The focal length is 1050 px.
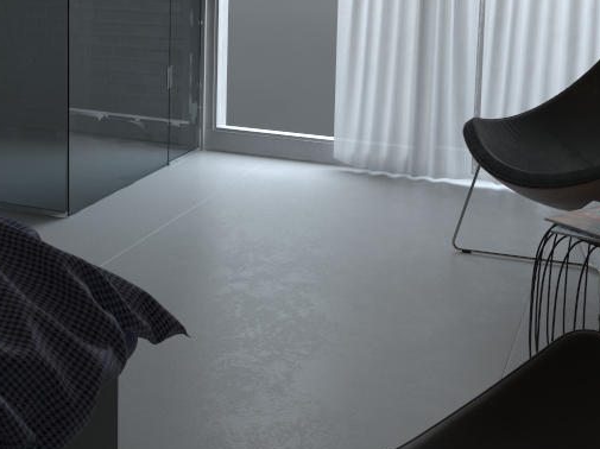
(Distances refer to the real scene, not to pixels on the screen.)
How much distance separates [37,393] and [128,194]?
2.66 m

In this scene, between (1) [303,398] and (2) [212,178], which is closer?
(1) [303,398]

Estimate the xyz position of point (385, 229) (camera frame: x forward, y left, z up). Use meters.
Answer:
(3.87, -0.31, -0.02)

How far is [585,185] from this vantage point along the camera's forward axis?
120 inches

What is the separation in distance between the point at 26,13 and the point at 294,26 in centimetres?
140

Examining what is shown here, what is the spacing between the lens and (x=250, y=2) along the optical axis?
4.72 meters

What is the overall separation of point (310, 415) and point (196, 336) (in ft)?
1.66

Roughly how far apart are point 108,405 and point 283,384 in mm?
695

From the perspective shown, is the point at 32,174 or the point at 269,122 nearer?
the point at 32,174

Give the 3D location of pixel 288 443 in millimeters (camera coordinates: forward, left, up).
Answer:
(2395, 29, -469)

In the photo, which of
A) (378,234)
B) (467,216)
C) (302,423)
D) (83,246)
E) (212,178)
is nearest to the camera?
(302,423)

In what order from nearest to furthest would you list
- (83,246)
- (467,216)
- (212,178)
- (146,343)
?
(146,343)
(83,246)
(467,216)
(212,178)

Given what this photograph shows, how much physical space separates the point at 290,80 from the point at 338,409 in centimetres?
245

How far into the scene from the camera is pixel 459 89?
172 inches

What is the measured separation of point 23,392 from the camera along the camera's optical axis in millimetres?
1532

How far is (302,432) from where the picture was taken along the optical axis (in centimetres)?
244

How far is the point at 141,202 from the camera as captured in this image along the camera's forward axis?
4071 mm

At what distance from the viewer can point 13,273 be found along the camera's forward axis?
1.68 metres

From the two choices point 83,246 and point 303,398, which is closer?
point 303,398

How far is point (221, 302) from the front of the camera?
315cm

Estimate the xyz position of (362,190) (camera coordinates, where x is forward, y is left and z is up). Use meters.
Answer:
(4.35, -0.26, 0.14)

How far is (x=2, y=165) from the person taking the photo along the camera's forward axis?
3.88 meters

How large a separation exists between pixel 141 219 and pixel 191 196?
35 centimetres
